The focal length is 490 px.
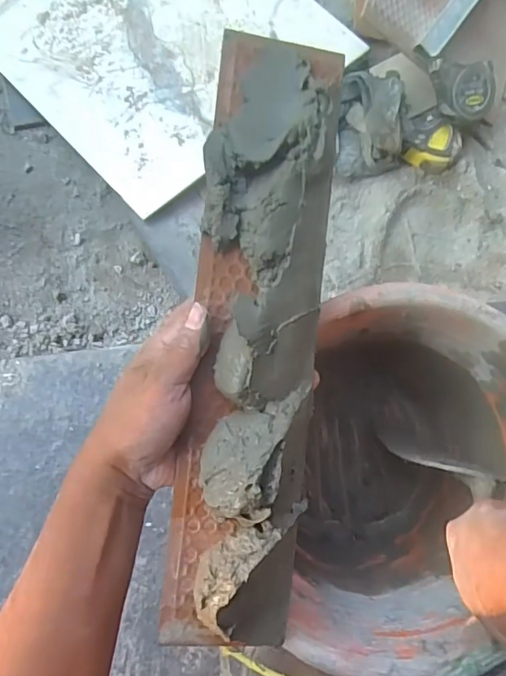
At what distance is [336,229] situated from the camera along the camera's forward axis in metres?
0.659

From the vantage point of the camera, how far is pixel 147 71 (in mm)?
649

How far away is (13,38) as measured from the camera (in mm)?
651

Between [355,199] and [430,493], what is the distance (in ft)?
1.254

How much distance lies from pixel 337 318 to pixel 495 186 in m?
0.464

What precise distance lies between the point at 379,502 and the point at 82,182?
1.735 feet

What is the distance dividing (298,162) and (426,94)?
0.497m

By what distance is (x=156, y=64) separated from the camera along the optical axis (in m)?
0.653

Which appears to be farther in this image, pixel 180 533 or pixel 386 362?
pixel 386 362

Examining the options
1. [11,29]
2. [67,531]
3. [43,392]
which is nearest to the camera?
[67,531]

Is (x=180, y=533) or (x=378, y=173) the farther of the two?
(x=378, y=173)

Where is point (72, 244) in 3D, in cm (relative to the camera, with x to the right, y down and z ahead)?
(-22.7, -11.7, 61.9)

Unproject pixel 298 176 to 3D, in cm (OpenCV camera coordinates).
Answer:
(2.8, -10.0, 30.5)

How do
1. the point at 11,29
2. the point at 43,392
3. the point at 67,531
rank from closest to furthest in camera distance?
the point at 67,531
the point at 43,392
the point at 11,29

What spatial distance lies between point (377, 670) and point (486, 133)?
668mm

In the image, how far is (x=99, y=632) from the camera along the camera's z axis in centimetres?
28.7

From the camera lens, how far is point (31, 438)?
53.0cm

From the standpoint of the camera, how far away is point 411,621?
38.2 cm

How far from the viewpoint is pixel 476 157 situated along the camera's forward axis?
26.93 inches

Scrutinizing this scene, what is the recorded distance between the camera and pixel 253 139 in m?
0.315

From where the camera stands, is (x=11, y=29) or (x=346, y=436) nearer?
(x=346, y=436)

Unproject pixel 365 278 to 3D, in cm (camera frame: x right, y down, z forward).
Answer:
(14.6, -7.7, 63.7)

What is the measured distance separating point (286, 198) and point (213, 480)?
0.178 metres
